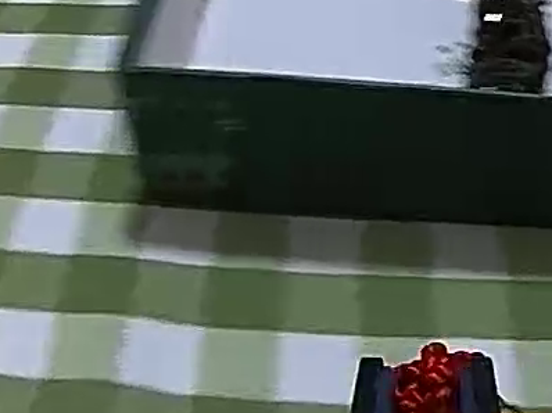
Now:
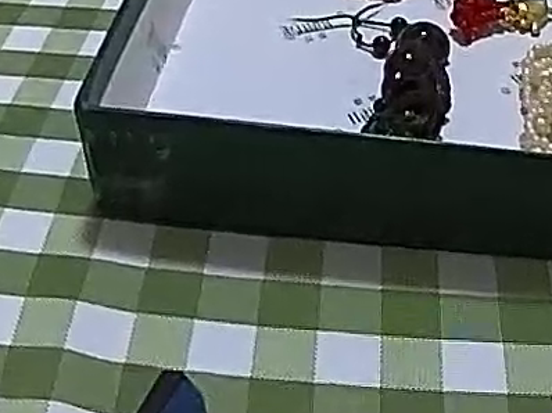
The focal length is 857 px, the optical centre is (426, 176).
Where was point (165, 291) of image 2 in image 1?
[237, 297]
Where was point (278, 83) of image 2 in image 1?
[344, 31]
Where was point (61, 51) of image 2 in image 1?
[80, 2]
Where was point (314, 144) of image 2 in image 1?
[412, 104]
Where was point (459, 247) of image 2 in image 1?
out of view
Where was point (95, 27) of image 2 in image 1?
out of view
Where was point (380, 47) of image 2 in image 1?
out of view
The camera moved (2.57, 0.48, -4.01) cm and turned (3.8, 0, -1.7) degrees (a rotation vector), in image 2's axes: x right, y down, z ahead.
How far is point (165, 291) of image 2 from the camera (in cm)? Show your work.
Same point in image 1: (237, 297)
Lens distortion: too large to triangulate
Depth: about 19.7 cm
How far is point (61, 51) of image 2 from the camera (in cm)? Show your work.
Same point in image 1: (80, 2)
Lens distortion: too large to triangulate
Depth: about 26.1 cm
